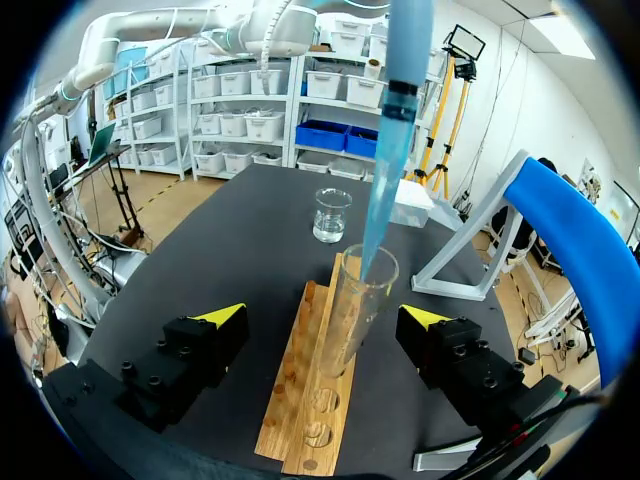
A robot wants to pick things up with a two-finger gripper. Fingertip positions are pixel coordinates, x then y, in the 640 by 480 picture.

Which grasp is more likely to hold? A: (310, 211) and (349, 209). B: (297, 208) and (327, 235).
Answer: A

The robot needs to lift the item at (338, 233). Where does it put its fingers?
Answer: [[308, 207], [354, 215]]

